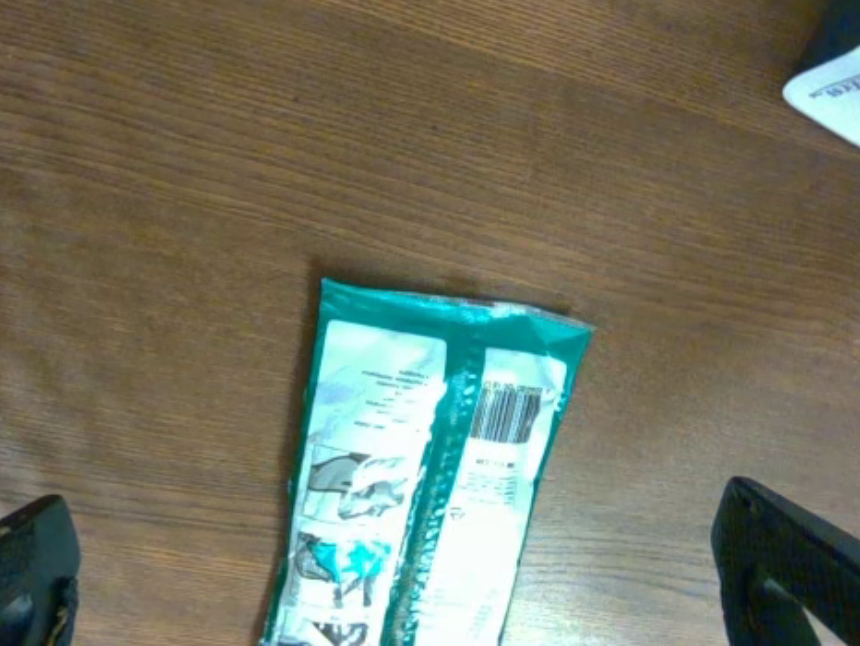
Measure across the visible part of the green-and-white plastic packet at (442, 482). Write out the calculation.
Physical size ≈ 12.8 cm
Edges: (300, 458), (535, 499)
Apparent size = √((535 - 300)² + (499 - 458)²) = 239 px
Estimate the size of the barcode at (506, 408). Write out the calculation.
Physical size ≈ 3.1 cm
Edges: (502, 442), (510, 384)
Apparent size = √((510 - 502)² + (442 - 384)²) = 59 px
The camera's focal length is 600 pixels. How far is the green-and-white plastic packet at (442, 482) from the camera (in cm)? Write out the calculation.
Distance from the camera = focal length × physical size / apparent size = 600 × 12.8 / 239 = 32.1 cm
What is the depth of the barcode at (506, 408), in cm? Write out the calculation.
Distance from the camera = focal length × physical size / apparent size = 600 × 3.1 / 59 = 31.5 cm
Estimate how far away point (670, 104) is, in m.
0.307
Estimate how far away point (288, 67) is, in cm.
28.1
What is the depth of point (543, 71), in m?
0.296
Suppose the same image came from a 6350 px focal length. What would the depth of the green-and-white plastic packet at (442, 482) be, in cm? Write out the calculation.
Distance from the camera = focal length × physical size / apparent size = 6350 × 12.8 / 239 = 340.1 cm
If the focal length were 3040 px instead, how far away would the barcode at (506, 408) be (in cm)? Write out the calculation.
Distance from the camera = focal length × physical size / apparent size = 3040 × 3.1 / 59 = 159.7 cm
